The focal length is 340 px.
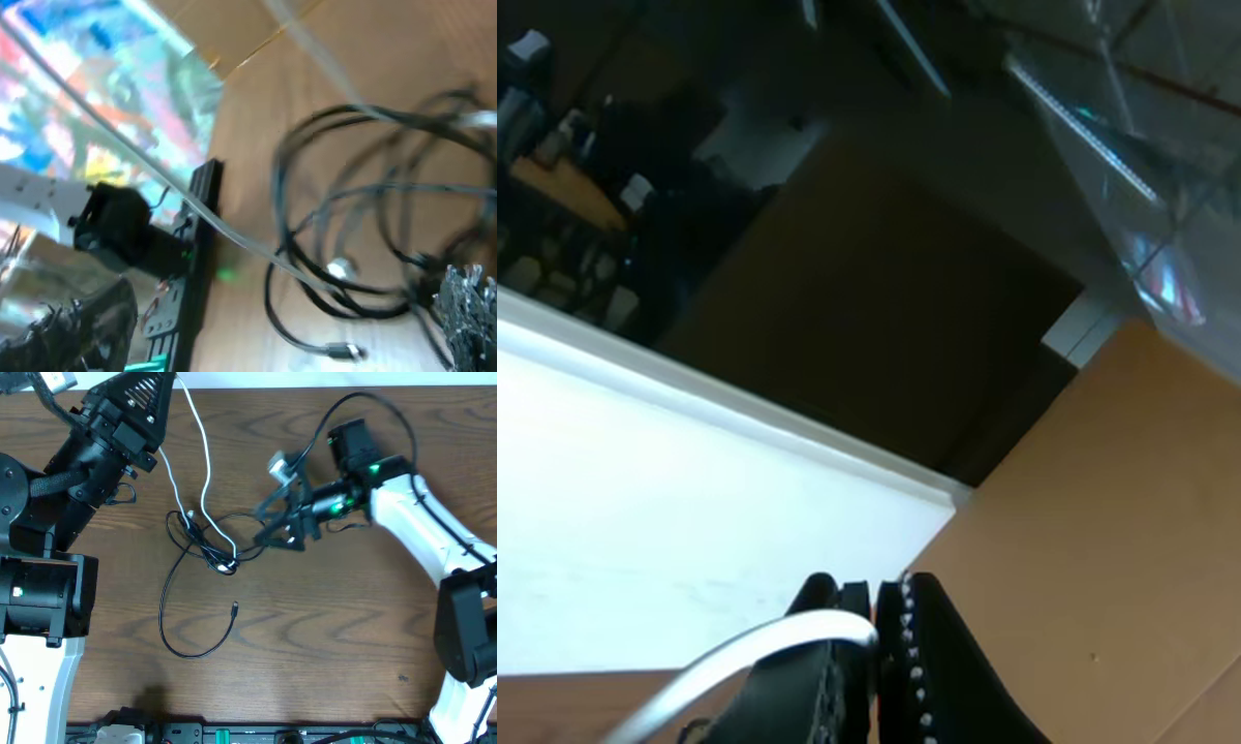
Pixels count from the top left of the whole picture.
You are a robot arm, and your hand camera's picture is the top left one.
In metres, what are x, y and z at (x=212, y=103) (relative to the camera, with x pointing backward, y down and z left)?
(-0.958, -0.235, 0.098)

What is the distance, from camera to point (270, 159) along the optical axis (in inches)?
20.11

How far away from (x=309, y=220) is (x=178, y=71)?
0.666 meters

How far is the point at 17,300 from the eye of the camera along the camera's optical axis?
1.407m

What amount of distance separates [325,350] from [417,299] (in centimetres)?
9.0

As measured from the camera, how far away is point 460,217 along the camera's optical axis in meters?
0.260

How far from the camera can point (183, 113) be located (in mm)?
999

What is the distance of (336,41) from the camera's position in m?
0.570

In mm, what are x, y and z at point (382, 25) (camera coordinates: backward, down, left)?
(-495, -247, -206)

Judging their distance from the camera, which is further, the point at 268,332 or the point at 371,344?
the point at 268,332

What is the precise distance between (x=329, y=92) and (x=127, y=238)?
13.57 inches

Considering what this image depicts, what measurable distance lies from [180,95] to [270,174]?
0.564 metres

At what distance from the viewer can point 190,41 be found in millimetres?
830

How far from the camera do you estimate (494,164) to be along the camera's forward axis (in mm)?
262

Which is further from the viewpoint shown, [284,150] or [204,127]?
[204,127]

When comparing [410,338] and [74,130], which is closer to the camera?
[410,338]

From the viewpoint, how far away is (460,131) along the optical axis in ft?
0.990
